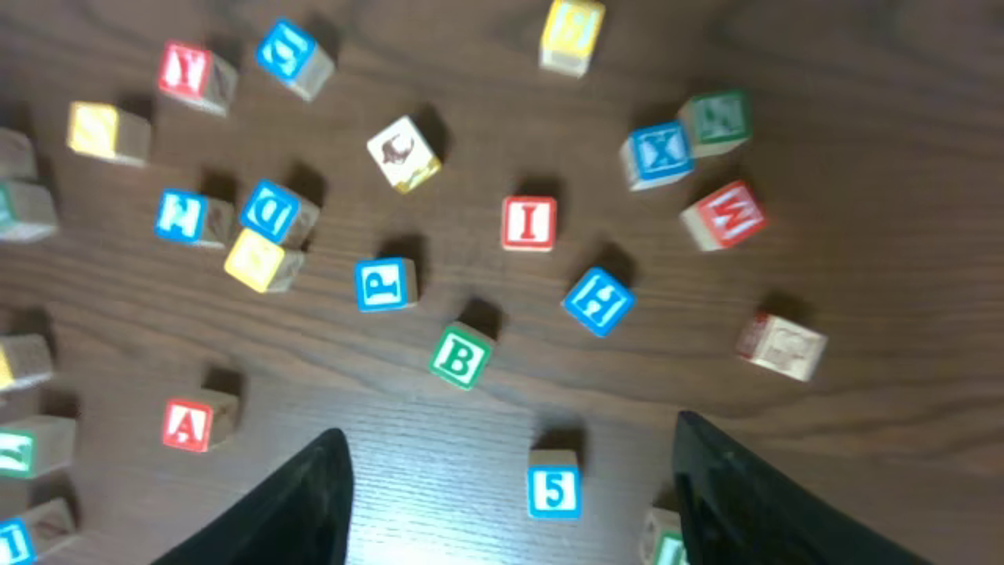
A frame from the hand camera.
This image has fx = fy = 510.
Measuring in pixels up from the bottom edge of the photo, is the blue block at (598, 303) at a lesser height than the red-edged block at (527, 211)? yes
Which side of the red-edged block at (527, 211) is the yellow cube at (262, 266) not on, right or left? right
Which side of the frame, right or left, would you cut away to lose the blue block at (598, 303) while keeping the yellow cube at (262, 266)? right
